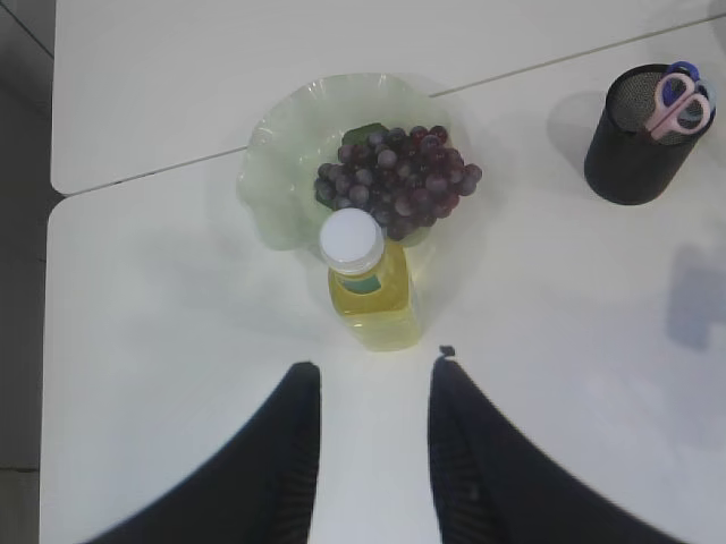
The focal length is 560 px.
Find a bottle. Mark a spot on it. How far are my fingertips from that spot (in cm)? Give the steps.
Where the fingertips would meet: at (376, 418), depth ~ 12.0 cm
Bottle: at (369, 280), depth ~ 38.0 cm
Forward = object depth - fingertip depth = 38.0 - 12.0 = 26.0 cm
Right of the fingertips ~ 0.1 cm
Down from the fingertips ~ -1.7 cm
Total distance = sqrt(forward**2 + right**2 + down**2) = sqrt(26.0**2 + 0.1**2 + (-1.7)**2) = 26.1 cm
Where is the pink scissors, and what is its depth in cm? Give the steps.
Pixel: (661, 124)
Edges: (669, 73), (680, 133)
Size in the image = sqrt((680 - 669)**2 + (133 - 73)**2) = 61 px
Real size ~ 5.0 cm
Distance from the camera = focal length * real size / size in the image = 560 * 5.0 / 61 = 45.9 cm
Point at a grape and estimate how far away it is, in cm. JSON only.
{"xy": [387, 158], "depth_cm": 51.4}
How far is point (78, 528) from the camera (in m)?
0.520
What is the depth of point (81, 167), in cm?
68.3
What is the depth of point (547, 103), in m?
0.597
